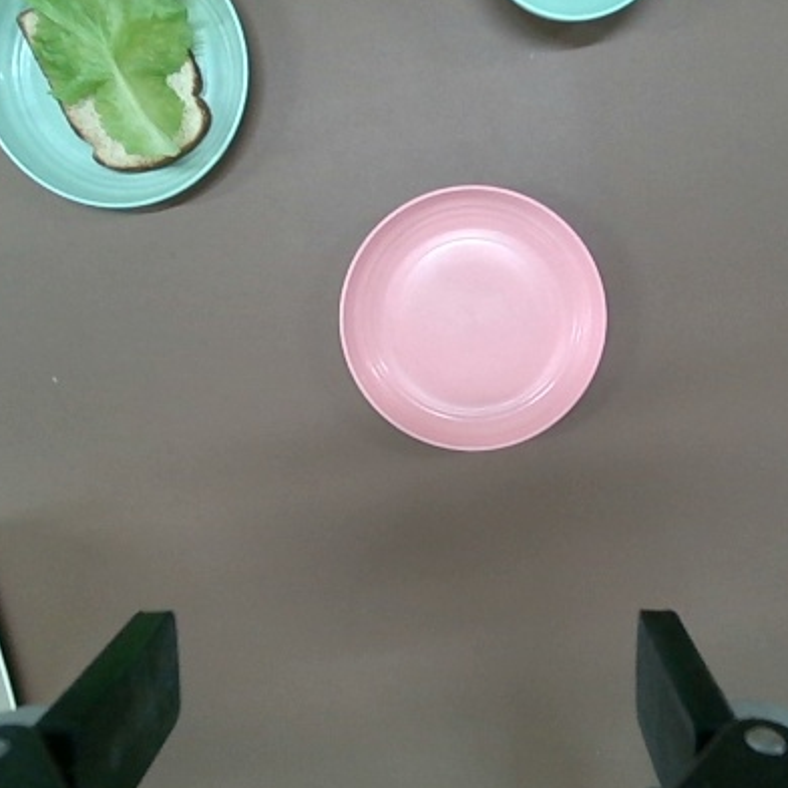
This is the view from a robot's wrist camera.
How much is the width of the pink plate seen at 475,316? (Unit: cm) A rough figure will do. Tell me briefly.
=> The breadth of the pink plate seen at 475,316 is about 20 cm.
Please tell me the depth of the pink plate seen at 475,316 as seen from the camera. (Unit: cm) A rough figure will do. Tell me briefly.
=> The distance from the camera to the pink plate seen at 475,316 is 59 cm.
